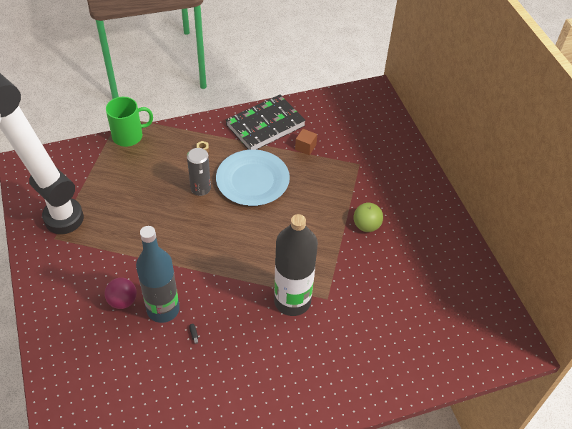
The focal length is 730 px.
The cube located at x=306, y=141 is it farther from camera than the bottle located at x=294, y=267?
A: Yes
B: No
A: Yes
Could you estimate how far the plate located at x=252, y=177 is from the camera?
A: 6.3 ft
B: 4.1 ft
A: 6.3 ft
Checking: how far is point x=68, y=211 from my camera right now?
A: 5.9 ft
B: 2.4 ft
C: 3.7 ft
A: 5.9 ft
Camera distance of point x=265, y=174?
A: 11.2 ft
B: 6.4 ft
B: 6.4 ft
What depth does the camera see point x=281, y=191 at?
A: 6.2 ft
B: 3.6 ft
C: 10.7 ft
A: 6.2 ft
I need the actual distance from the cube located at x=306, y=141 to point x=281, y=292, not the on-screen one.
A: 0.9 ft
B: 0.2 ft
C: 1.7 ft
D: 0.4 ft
C: 1.7 ft
